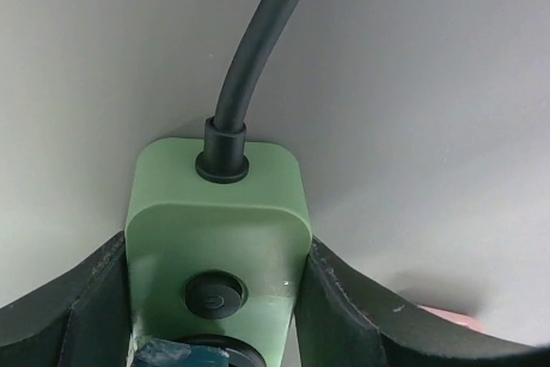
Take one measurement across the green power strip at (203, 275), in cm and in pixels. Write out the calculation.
Physical size ≈ 4.3 cm
Endpoints: (128, 262), (296, 293)
Size in the image = √((296 − 128)² + (293 − 262)²) = 171 px
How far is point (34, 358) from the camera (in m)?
0.065
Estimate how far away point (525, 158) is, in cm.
13.6
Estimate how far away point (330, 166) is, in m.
0.135
